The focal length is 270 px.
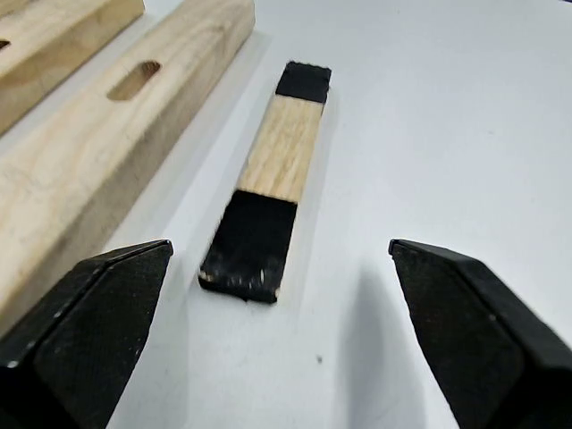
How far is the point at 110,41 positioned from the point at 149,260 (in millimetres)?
175

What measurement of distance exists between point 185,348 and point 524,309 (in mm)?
94

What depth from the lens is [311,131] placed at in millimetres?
136

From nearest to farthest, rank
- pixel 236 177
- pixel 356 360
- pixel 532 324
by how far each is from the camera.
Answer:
1. pixel 532 324
2. pixel 356 360
3. pixel 236 177

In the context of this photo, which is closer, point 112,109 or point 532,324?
point 532,324

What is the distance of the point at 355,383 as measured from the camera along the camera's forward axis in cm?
9.2

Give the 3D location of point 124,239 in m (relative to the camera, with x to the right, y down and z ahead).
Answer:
(-0.063, 0.003, 0.108)

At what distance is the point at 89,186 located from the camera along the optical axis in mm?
93

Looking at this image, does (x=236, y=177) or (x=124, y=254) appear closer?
(x=124, y=254)

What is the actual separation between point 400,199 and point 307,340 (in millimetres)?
78

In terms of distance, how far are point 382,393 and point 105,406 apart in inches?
3.19

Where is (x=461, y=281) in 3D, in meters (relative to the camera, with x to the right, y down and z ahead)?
(0.042, 0.012, 0.064)

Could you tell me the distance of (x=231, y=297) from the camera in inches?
3.99

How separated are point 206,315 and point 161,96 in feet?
0.319

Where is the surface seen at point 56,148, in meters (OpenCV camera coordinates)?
(-0.084, -0.031, 0.100)

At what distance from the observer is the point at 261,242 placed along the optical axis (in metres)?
0.106

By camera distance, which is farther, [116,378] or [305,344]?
[305,344]

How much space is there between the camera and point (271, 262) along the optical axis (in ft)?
0.336

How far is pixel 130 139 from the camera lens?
106 millimetres

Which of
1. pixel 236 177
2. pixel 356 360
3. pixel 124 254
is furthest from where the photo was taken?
pixel 236 177

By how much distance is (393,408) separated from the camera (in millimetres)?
89

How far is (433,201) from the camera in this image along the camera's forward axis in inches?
5.10

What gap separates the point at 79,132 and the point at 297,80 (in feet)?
0.362
